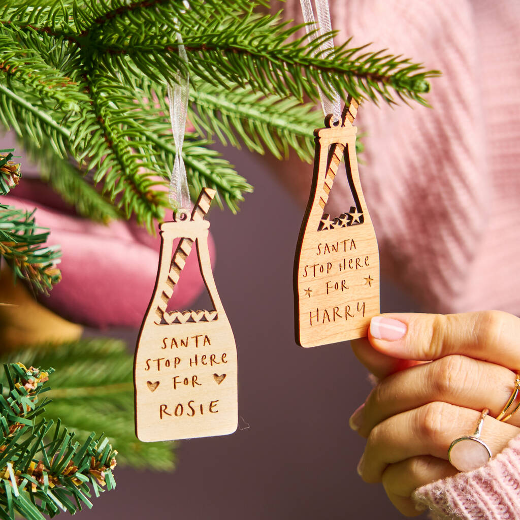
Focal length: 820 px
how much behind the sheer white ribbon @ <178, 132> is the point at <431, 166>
about 0.13 meters
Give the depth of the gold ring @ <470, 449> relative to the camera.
about 0.32 meters
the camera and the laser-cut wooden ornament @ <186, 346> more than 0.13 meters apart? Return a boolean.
true
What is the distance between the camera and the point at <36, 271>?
about 0.27 meters
